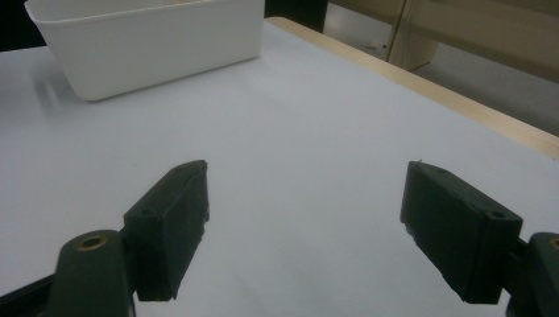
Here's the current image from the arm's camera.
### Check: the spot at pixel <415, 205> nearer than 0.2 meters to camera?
Yes

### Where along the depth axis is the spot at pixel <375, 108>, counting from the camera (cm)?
36.2 centimeters

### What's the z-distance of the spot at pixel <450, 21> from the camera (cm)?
144.8 centimeters

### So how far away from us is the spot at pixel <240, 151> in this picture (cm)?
29.1 centimeters

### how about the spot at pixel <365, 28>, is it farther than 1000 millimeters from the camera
Yes

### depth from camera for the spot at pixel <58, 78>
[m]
0.378 meters

